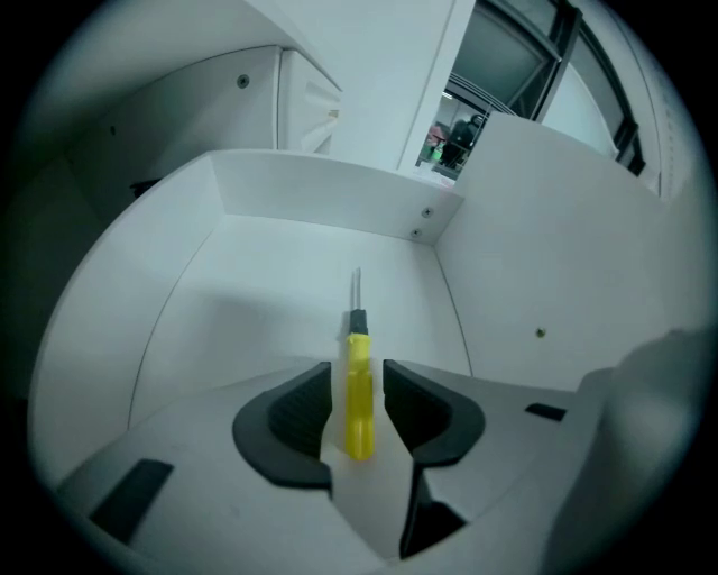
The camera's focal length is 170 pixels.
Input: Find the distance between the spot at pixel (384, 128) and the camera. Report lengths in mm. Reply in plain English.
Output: Seen from the camera, the spot at pixel (384, 128) lies at a depth of 713 millimetres.
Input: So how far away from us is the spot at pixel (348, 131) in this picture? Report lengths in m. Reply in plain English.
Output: The spot at pixel (348, 131) has a depth from the camera of 0.725 metres.
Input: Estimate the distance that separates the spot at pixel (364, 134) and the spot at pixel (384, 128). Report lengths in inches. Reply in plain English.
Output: The spot at pixel (384, 128) lies at a distance from the spot at pixel (364, 134) of about 4.5 inches.
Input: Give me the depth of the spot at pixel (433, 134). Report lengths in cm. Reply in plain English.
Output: From the viewpoint of this photo, the spot at pixel (433, 134) is 103.0 centimetres away.
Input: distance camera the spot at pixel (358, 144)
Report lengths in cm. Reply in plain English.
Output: Relative to the camera, the spot at pixel (358, 144) sits at a depth of 78.4 centimetres.
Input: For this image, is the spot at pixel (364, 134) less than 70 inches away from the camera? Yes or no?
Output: yes
